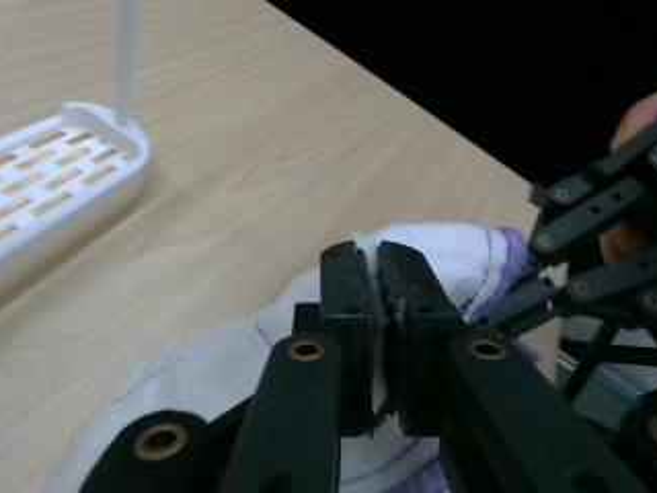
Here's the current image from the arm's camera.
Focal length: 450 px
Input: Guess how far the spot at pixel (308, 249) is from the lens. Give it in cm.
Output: 29.0
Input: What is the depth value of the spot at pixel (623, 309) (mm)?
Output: 156
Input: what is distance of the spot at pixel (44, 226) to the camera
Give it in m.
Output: 0.199
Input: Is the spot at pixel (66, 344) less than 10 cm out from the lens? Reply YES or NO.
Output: NO
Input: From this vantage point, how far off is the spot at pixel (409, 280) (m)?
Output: 0.089
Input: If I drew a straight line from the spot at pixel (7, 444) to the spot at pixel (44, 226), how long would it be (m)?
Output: 0.090
